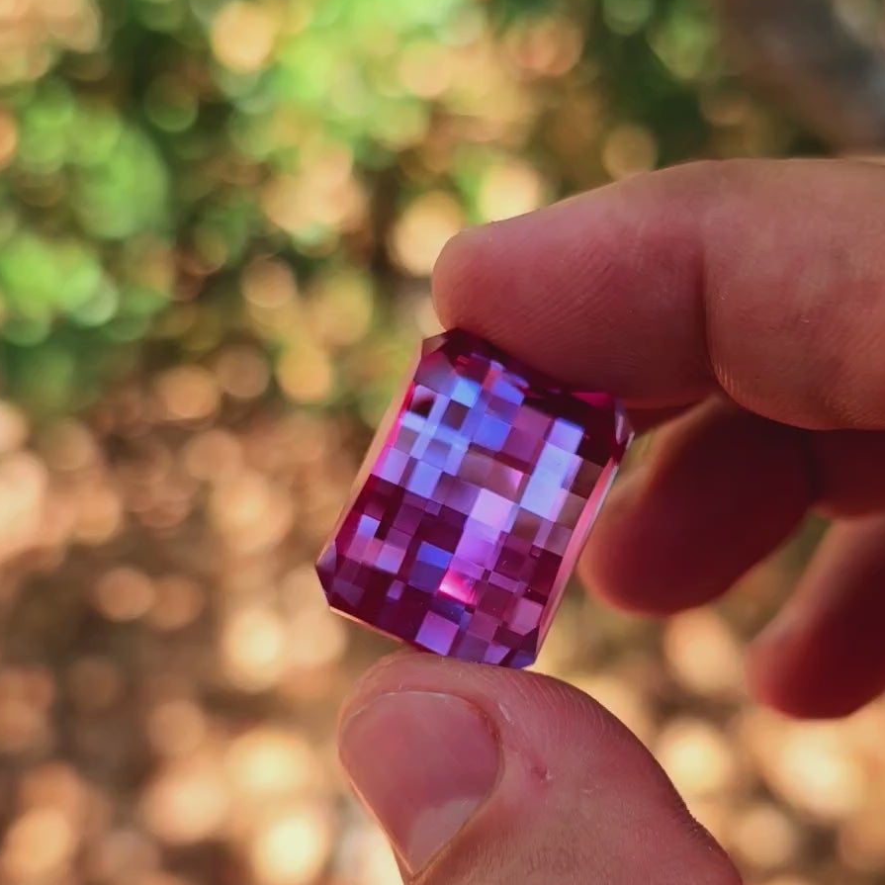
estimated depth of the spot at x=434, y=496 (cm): 16.3
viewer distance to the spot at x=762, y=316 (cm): 18.3
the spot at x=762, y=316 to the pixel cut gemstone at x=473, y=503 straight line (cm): 3.6
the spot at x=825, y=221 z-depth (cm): 17.8
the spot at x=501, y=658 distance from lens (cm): 16.7
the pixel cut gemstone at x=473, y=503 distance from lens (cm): 16.3
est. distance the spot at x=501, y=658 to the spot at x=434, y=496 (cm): 1.4
